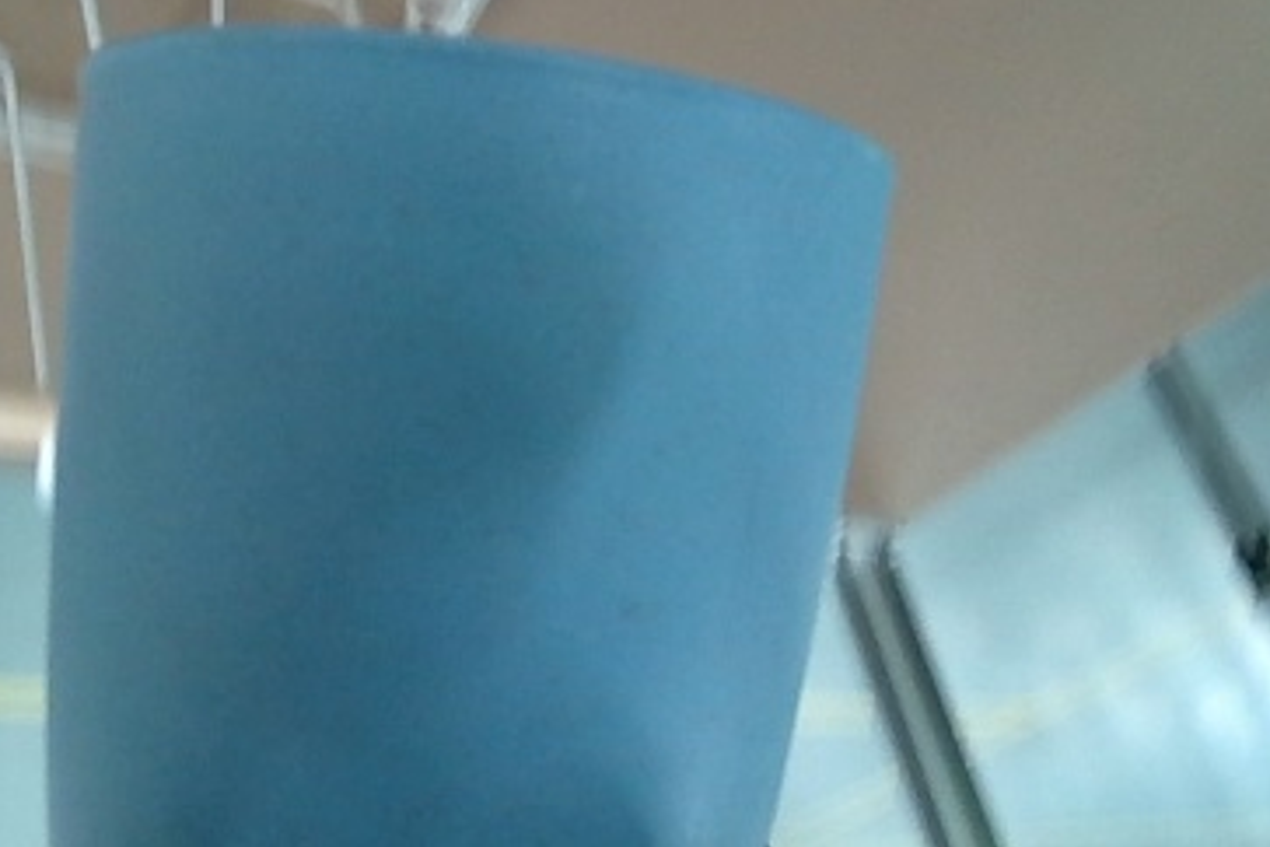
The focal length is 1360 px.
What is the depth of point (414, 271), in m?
0.09
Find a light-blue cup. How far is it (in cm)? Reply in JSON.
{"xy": [463, 383], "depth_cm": 9.0}
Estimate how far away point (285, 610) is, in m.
0.09
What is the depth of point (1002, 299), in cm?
71.6
